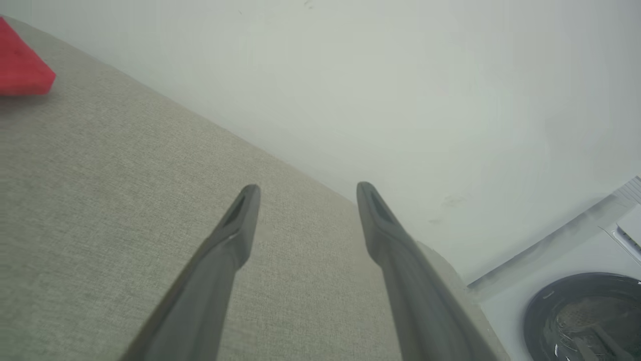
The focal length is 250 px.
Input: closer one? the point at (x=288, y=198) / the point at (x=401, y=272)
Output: point at (x=401, y=272)
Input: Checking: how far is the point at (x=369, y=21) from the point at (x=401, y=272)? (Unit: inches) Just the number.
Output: 22.7
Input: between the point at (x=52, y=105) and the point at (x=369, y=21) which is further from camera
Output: point at (x=369, y=21)
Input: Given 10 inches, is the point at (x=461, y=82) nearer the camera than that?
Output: No.
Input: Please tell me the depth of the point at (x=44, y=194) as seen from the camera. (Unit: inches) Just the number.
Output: 6.9
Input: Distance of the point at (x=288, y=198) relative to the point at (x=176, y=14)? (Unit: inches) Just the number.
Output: 17.1
